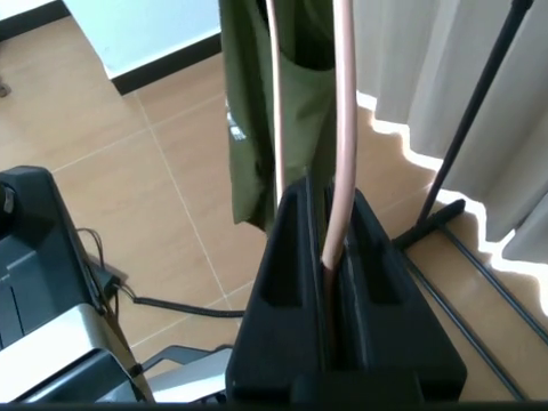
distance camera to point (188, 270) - 1.175 metres
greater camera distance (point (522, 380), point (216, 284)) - Point (216, 284)
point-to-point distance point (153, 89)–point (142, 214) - 0.605 metres
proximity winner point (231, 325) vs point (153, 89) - Point (231, 325)
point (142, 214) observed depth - 1.307 metres
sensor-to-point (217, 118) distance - 1.467 metres
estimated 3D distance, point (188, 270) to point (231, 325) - 0.226 metres
